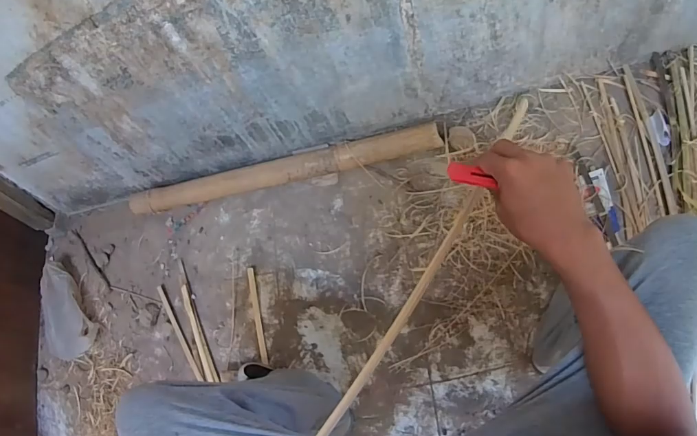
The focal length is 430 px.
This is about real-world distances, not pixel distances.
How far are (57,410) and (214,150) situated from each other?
3.110 feet

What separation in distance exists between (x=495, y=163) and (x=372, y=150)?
57.8cm

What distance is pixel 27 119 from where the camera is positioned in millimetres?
781

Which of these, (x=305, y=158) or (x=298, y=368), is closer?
(x=298, y=368)

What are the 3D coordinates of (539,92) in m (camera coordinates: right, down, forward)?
(0.461, -0.287, 0.911)

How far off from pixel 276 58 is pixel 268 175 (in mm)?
300

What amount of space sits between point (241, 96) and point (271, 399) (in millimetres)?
596

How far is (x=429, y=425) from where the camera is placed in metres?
0.755

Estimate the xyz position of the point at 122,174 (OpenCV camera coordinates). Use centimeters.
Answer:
(-60.9, -9.7, 103.0)

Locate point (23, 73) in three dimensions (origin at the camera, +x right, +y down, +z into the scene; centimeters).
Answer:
(-68.6, -26.7, 65.8)

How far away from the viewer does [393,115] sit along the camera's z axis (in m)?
0.967

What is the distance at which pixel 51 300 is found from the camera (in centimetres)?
101.0

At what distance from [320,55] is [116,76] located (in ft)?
1.385

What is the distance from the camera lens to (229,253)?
1002 millimetres

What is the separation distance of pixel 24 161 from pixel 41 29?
50.5 cm

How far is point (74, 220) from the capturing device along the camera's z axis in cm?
120.0

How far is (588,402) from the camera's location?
1.176 feet

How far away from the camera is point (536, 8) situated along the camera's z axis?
705 mm

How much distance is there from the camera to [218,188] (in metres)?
1.009
